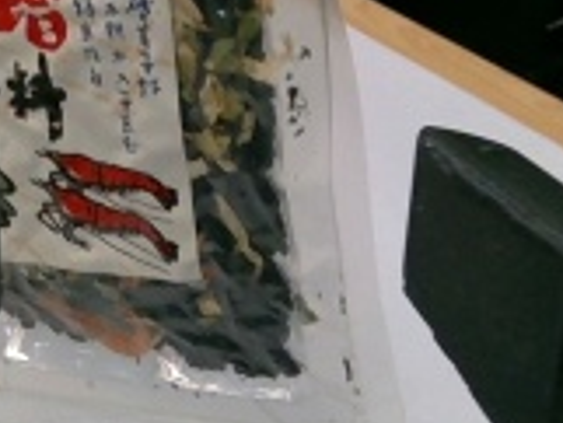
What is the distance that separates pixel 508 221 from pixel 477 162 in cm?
1.2

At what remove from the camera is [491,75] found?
0.530 metres

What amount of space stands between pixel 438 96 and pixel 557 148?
7.4 centimetres

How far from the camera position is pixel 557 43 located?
1796 millimetres

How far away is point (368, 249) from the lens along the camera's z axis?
0.373m

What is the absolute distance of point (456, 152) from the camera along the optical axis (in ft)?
0.322

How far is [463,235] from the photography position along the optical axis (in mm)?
94

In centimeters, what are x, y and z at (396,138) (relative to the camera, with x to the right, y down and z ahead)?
(6.4, -4.3, 45.1)

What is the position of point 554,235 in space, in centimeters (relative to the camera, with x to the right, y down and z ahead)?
(2.6, 0.2, 8.0)

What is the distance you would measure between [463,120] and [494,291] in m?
0.399

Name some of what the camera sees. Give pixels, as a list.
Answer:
- bag [47,8]

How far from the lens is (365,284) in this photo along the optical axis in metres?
0.350

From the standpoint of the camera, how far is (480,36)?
170.2 centimetres

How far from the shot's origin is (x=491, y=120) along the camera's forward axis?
479mm
